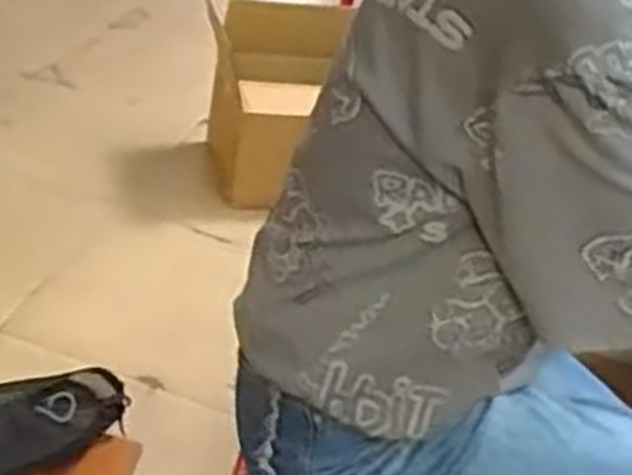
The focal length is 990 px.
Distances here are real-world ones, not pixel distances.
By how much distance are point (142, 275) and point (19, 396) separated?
0.73 meters

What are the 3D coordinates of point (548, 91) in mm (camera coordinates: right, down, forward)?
(148, -94, 640)

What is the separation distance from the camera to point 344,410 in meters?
0.83

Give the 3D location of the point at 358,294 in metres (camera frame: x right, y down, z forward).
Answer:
(0.034, 0.046, 0.817)

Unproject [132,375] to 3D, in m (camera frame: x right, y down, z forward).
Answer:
(-0.330, 0.249, 1.774)

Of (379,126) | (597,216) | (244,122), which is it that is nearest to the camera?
(597,216)

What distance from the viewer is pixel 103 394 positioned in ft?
4.18

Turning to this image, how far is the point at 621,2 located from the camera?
601 millimetres

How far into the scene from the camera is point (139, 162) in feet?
8.56

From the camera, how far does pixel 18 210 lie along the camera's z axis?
2060mm

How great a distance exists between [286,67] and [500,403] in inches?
64.43

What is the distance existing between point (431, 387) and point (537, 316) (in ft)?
0.40

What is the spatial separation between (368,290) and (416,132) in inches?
6.13

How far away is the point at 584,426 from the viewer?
0.88 meters

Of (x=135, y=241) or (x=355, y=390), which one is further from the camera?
(x=135, y=241)

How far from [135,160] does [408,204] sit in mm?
1947

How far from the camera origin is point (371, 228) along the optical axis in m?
0.78

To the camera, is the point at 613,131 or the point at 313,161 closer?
the point at 613,131

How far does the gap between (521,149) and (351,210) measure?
0.17 m

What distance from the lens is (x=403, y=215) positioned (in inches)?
30.15

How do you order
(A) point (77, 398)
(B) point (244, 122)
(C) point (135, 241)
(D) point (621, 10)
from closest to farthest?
1. (D) point (621, 10)
2. (A) point (77, 398)
3. (C) point (135, 241)
4. (B) point (244, 122)

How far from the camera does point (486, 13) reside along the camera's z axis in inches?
25.76

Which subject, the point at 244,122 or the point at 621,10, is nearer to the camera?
the point at 621,10
